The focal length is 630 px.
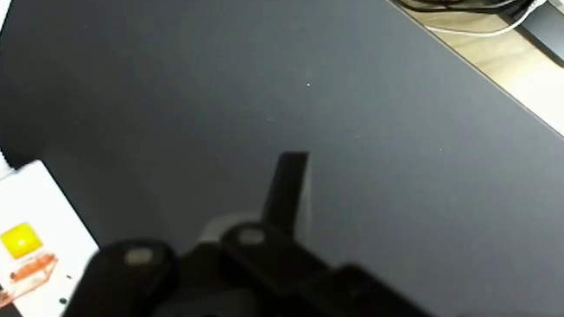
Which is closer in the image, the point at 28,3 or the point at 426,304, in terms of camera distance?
the point at 28,3

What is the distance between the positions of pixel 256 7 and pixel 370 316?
0.364 meters

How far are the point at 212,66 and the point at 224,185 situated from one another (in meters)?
0.085

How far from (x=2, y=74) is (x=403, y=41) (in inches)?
10.57

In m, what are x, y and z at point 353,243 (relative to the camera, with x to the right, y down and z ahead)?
(0.054, 0.063, 0.474)

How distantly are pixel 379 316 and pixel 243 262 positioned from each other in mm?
31

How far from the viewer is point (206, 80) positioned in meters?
0.442

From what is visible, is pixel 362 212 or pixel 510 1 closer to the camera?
pixel 362 212

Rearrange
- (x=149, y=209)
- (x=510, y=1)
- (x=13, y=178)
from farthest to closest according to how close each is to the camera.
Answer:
(x=510, y=1), (x=149, y=209), (x=13, y=178)

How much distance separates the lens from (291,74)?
17.34 inches

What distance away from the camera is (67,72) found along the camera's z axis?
1.445 ft

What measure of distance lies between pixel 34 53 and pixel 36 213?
105 millimetres

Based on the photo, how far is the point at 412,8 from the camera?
1.167 meters

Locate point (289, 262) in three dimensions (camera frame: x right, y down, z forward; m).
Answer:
(0.002, 0.017, 0.110)

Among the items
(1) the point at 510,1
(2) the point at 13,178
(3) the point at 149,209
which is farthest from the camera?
(1) the point at 510,1

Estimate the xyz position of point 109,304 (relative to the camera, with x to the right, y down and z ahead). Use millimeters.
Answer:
(-25, 22, 101)

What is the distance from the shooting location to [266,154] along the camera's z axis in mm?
456

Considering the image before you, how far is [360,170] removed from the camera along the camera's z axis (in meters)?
0.459

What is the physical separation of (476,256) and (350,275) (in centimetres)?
40.6

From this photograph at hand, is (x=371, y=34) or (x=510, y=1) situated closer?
(x=371, y=34)

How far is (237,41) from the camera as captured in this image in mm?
435

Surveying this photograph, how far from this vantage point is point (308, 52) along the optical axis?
17.18 inches

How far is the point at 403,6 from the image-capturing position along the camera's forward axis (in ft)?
3.830
